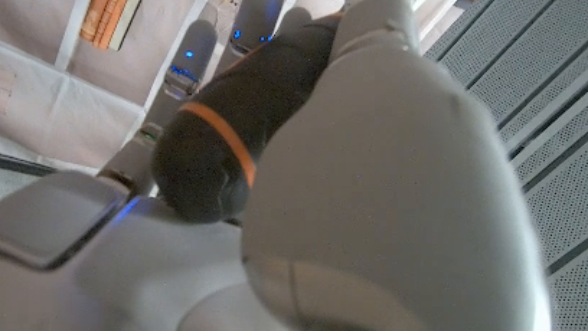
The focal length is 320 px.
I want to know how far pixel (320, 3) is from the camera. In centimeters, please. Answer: 59.0
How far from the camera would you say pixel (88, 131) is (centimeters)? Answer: 55.9
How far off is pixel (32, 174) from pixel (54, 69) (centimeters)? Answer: 23.0
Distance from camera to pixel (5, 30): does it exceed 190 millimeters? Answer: yes
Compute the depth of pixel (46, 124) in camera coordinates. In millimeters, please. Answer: 516
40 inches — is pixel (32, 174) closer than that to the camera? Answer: yes
